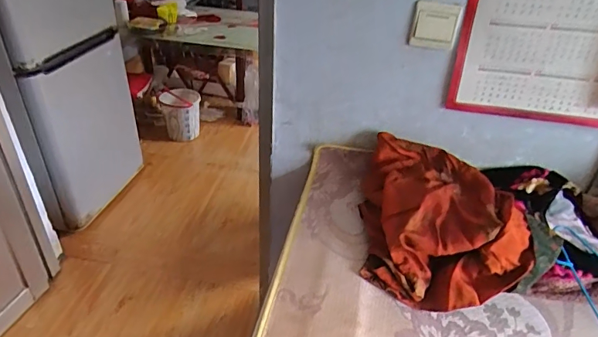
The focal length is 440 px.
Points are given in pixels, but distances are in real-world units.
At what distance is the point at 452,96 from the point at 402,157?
0.166m

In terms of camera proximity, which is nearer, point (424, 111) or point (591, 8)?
point (591, 8)

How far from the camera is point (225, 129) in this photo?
252.4 cm

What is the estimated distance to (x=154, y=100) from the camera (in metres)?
2.419

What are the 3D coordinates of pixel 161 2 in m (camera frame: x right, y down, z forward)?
(-0.650, -0.786, 2.066)

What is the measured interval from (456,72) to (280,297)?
574 mm

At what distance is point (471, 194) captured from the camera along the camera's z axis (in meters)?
0.846

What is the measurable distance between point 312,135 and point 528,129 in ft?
1.531

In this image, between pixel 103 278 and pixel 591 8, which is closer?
pixel 591 8

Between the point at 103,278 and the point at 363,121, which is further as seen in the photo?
the point at 103,278

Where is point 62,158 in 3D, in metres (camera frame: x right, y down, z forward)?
(-0.880, -0.039, 1.618)

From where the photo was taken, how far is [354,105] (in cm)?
96.8

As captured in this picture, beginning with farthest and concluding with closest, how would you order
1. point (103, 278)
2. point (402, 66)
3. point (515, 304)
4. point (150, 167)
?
1. point (150, 167)
2. point (103, 278)
3. point (402, 66)
4. point (515, 304)

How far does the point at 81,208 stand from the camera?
1.749 meters

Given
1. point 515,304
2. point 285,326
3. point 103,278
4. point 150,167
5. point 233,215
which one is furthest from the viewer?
point 150,167

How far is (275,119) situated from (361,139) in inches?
8.19

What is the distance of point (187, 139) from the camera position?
8.153ft

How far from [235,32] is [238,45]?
0.208ft

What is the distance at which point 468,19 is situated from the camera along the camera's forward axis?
2.783 feet

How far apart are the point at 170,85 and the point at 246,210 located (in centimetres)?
102.7

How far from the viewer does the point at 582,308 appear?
792 mm

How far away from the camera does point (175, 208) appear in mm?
2033

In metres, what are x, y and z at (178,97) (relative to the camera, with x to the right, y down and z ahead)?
(-0.633, -0.374, 2.280)
